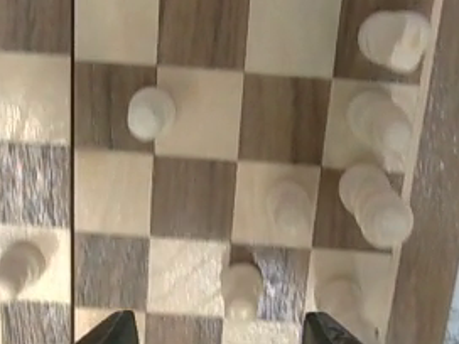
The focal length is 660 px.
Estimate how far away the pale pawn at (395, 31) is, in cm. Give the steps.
Physical size ≈ 1.5 cm
Edge pixels: (382, 64), (403, 13)
Size in the image = sqrt((403 - 382)^2 + (64 - 13)^2) = 55 px
Distance = focal length * physical size / size in the image = 660 * 1.5 / 55 = 18.0 cm
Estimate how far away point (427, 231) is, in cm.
24.1
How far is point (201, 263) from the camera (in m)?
0.247
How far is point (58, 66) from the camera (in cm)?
22.5
